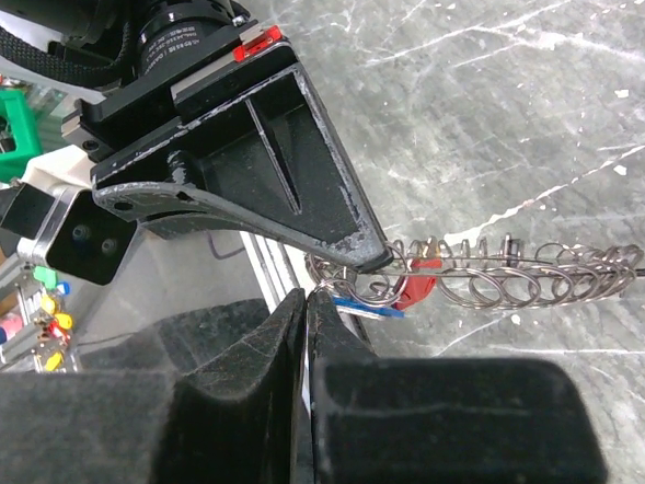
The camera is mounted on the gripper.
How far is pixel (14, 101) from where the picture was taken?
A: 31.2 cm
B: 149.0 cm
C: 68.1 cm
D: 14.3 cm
C

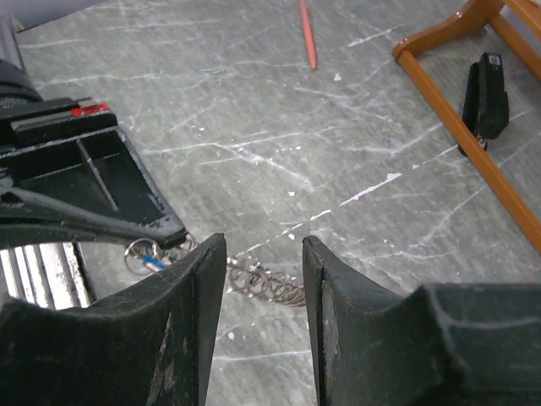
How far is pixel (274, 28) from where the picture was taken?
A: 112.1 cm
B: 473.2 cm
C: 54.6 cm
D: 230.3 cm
C

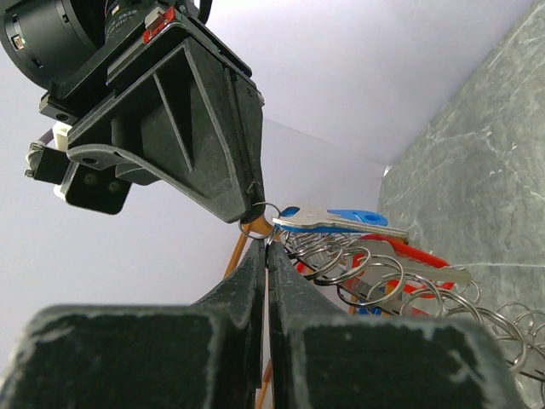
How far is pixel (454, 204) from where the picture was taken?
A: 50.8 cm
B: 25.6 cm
A

